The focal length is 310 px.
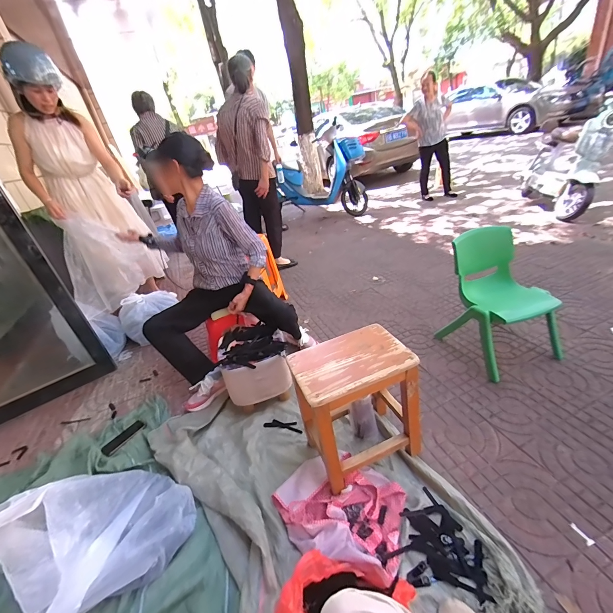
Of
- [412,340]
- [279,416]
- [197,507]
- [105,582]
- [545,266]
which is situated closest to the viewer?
[105,582]

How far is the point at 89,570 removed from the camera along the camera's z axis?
71.1 cm

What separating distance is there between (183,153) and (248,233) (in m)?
0.37

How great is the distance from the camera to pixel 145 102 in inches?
84.14

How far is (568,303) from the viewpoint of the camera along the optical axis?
1478 millimetres

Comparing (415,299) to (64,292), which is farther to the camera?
(415,299)

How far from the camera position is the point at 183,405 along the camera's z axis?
1.26 meters

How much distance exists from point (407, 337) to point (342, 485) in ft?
2.53

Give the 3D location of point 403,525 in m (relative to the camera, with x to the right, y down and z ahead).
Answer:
(0.250, 0.566, 0.792)

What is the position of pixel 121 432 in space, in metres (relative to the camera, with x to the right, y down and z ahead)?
(-0.719, 0.490, 1.189)

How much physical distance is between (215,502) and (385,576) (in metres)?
0.49

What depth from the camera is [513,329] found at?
1392 mm

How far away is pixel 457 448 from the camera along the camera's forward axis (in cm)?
97.0

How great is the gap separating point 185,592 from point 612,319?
188.2 cm

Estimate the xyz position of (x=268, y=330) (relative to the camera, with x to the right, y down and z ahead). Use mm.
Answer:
(-158, 97, 1255)

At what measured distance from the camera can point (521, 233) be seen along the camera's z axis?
2170mm

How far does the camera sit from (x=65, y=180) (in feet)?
5.28

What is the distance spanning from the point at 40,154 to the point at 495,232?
2.13m

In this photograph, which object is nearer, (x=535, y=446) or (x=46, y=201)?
(x=535, y=446)

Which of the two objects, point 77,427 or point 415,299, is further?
point 415,299

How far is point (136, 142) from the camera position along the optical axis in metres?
2.21

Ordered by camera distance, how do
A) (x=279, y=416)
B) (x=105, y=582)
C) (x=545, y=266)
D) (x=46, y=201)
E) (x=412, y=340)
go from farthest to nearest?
(x=545, y=266), (x=46, y=201), (x=412, y=340), (x=279, y=416), (x=105, y=582)

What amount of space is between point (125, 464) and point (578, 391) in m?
1.57
